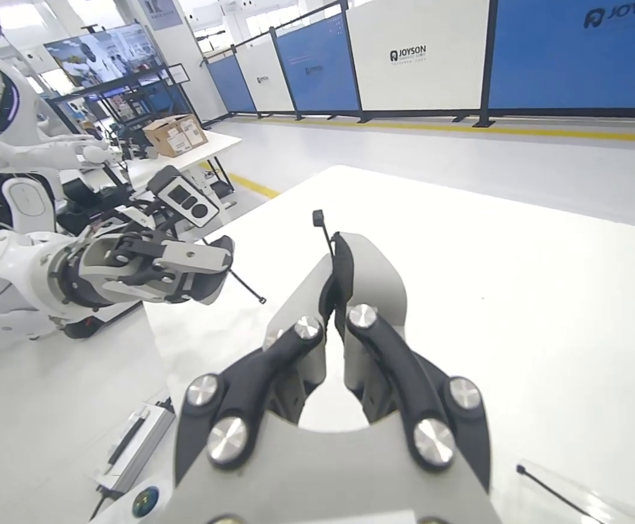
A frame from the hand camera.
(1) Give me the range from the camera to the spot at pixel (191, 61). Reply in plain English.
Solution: The distance from the camera to the spot at pixel (191, 61) is 423 centimeters.
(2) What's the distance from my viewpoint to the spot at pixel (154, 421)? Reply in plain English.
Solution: Looking through the camera, the spot at pixel (154, 421) is about 107 centimeters away.
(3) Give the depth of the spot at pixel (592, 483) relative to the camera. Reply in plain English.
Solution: The camera sees the spot at pixel (592, 483) at a depth of 18 centimeters.
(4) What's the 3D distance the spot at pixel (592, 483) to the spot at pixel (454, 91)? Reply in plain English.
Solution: From the spot at pixel (592, 483) to the spot at pixel (454, 91) it is 272 centimeters.
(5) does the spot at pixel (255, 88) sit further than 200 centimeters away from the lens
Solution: Yes.
